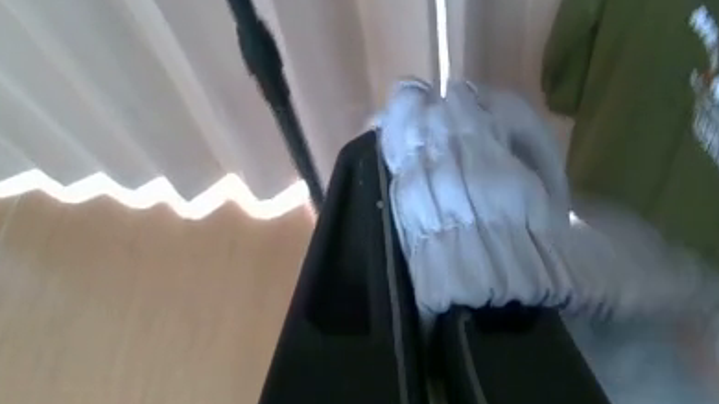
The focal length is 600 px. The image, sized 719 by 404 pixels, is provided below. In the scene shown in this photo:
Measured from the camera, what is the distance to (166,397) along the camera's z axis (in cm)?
118.8

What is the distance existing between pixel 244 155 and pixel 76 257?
52.4cm

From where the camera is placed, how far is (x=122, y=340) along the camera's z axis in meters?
1.255

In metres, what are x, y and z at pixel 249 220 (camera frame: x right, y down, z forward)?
(-0.242, 0.037, 1.316)

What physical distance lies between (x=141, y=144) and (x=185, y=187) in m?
0.186

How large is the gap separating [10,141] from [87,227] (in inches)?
11.01

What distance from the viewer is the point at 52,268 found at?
1.355 meters

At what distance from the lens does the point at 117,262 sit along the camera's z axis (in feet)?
4.370

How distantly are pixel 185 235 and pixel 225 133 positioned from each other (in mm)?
373

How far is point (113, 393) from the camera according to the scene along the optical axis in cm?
121.0

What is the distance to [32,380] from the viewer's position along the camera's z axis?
4.109 feet

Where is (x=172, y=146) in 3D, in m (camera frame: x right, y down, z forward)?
(-0.346, -0.105, 1.097)

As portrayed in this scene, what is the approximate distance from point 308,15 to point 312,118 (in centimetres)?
22.7

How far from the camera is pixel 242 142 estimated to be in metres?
1.093

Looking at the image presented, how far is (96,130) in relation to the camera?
3.562ft

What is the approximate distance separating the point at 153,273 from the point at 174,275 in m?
0.050

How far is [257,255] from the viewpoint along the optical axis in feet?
4.190

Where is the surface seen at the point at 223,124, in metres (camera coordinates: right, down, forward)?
(-0.234, -0.136, 1.025)
